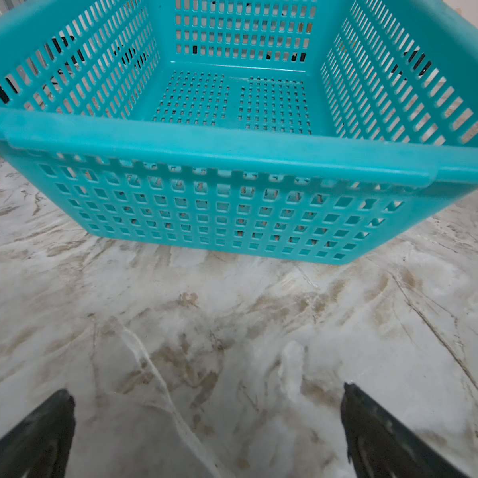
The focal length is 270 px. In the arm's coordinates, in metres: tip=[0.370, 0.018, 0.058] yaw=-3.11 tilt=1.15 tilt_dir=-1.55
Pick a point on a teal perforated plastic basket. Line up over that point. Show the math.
Teal perforated plastic basket: pixel (201, 141)
Spot straight below the gripper: (206, 422)
Offset right in the picture ≈ -0.003 m
Offset up in the picture ≈ 0.056 m
Picture right, in the arm's axes = (cos(yaw), sin(yaw)) = (cos(-3.11), sin(-3.11)) = (-1.000, -0.032)
Picture up, in the arm's axes = (-sin(yaw), cos(yaw)) = (0.032, -1.000)
Move = offset right * picture right + offset up * picture up = -0.003 * (-1.000, -0.032) + 0.056 * (0.032, -1.000) = (0.005, -0.056) m
New position = tip + move = (0.370, 0.018) + (0.005, -0.056) = (0.375, -0.038) m
Distance to move = sqrt(0.005^2 + (-0.056)^2) = 0.056 m
Lined up before the move (within 0.02 m)? 0.056 >= 0.02, so no
